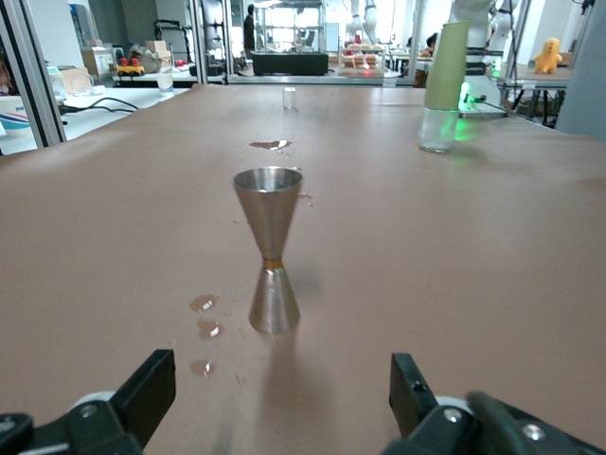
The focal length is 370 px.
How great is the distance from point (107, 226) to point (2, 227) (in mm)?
123

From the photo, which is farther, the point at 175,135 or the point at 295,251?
the point at 175,135

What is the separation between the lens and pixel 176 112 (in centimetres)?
112.7

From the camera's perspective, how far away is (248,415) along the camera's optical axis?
0.22 m

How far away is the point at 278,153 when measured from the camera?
0.73 m

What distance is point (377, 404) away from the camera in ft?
0.75

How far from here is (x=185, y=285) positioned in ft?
1.10

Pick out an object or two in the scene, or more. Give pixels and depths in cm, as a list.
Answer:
- cup (290, 97): 120.6 cm
- jigger (270, 246): 25.6 cm

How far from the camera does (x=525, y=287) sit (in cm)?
33.7

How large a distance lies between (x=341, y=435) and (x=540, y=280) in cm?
25.7

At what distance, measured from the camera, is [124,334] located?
0.28 meters

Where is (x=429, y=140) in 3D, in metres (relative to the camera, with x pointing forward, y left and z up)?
(0.752, -0.254, 0.186)

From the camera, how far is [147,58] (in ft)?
8.07

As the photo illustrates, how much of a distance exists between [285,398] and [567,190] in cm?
56.2

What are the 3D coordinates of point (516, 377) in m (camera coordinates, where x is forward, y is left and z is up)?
(0.246, -0.143, -0.099)

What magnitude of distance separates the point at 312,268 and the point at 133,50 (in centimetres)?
261.8

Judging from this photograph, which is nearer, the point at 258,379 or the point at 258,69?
the point at 258,379

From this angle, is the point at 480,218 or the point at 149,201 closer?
the point at 480,218
